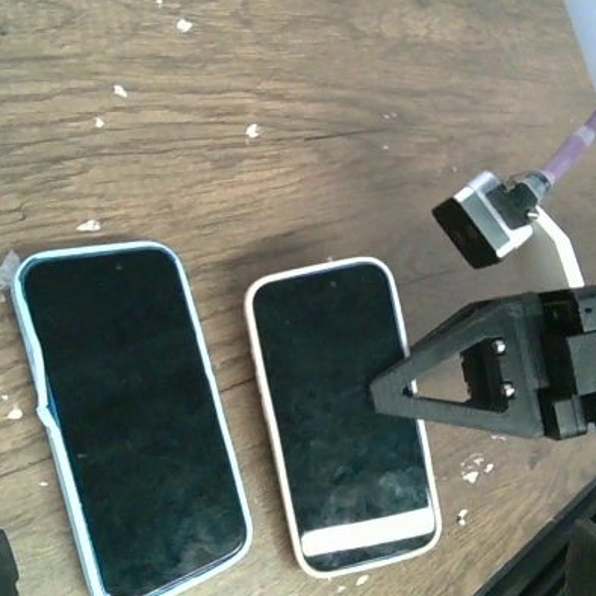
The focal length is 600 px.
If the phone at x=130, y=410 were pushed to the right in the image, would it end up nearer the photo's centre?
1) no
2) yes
2
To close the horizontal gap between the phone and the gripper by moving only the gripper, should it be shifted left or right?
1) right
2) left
2
